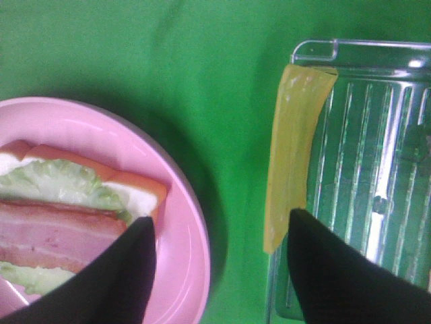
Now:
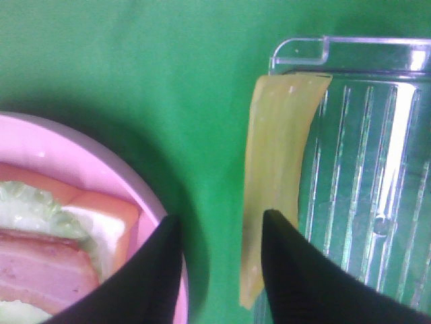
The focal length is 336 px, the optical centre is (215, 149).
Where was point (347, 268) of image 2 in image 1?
[349, 243]
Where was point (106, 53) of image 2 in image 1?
[146, 52]
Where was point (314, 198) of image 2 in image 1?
[320, 180]
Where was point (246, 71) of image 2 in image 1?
[265, 69]
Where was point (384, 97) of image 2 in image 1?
[381, 93]
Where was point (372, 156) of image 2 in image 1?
[371, 143]
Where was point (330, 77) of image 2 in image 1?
[336, 74]
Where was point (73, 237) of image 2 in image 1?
[112, 209]
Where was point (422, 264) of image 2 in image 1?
[415, 240]
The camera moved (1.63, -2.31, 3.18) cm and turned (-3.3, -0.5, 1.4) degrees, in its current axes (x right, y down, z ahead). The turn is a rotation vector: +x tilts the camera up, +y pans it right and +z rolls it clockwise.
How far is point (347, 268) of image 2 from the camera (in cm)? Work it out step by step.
Same point in image 1: (349, 243)
Lens distortion: small
Without the rotation = (349, 243) rotated by (3.3, 0.5, -1.4) degrees = (353, 219)
Disparity in y = 219 - 268 = -49 px
Pixels from centre = 219 - 149 = 70 px
Depth = (focal length · move down - pixels from centre · move ahead) / disparity = (336 · (-2.31) - 70 · 3.18) / (-49) = (-776.16 - 222.6) / (-49) = -998.76 / (-49) = 20.4 cm
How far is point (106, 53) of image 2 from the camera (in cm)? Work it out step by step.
Same point in image 1: (146, 52)
Lens distortion: small
Without the rotation = (146, 52) rotated by (3.3, 0.5, -1.4) degrees = (145, 33)
Disparity in x = 145 - 106 = 39 px
Pixels from centre = 145 - 215 = -70 px
Depth = (focal length · move right - pixels from centre · move ahead) / disparity = (336 · 1.63 - (-70) · 3.18) / 39 = (547.68 - (-222.6)) / 39 = 770.28 / 39 = 19.8 cm
